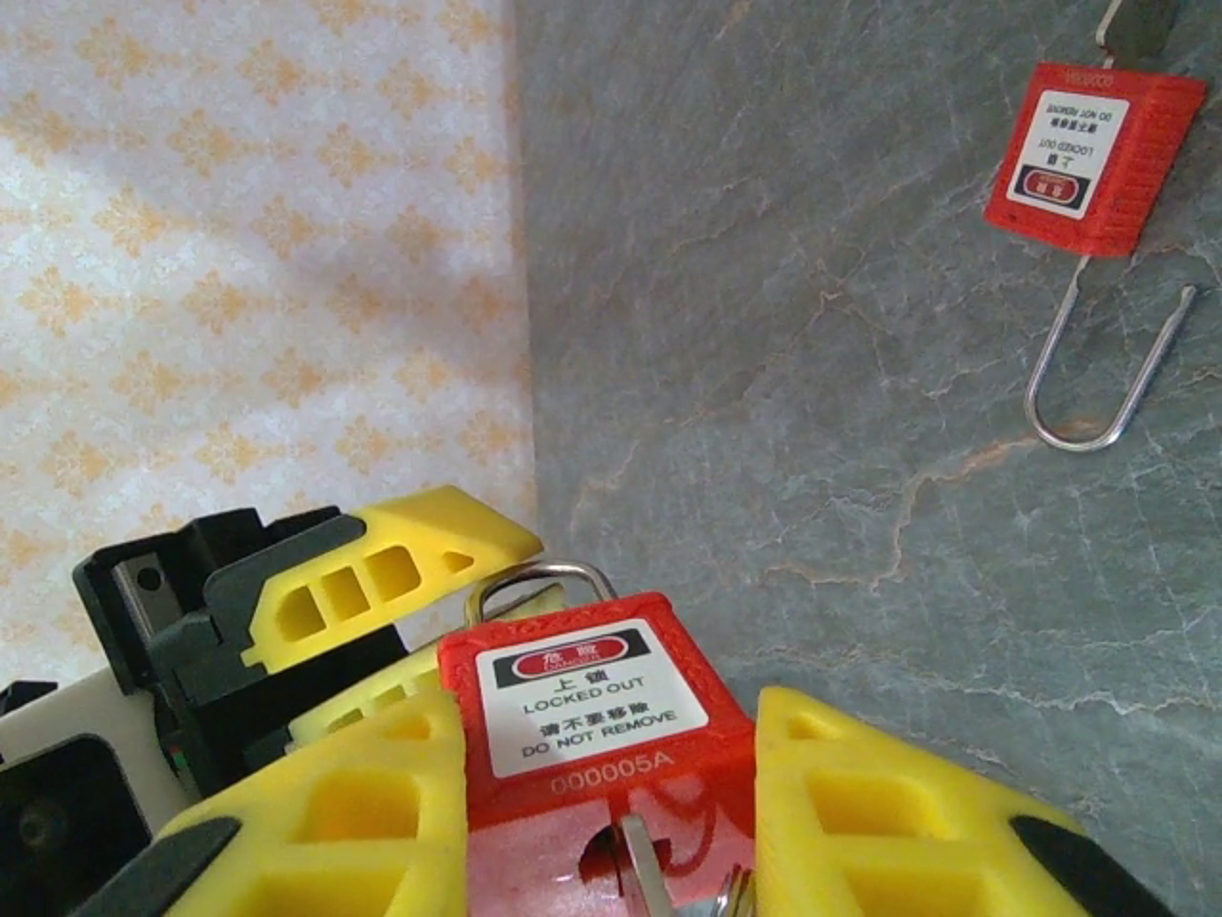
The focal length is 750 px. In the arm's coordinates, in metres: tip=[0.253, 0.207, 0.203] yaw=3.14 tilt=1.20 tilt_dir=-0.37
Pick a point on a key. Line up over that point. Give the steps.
Key: pixel (642, 872)
Spot straight below the gripper: (621, 733)
Offset right in the picture ≈ 0.013 m
Offset up in the picture ≈ -0.010 m
Picture right, in the arm's axes = (cos(yaw), sin(yaw)) = (cos(3.14), sin(3.14)) = (-1.000, 0.002)
Picture up, in the arm's axes = (-sin(yaw), cos(yaw)) = (-0.002, -1.000)
Move = offset right · picture right + offset up · picture up = 0.013 · (-1.000, 0.002) + (-0.010) · (-0.002, -1.000) = (-0.013, 0.010) m
New position = tip + move = (0.253, 0.207) + (-0.013, 0.010) = (0.240, 0.217) m
Distance to move = √((-0.013)² + 0.010²) = 0.016 m
Already lined up (within 0.02 m)? 0.016 < 0.02, so yes
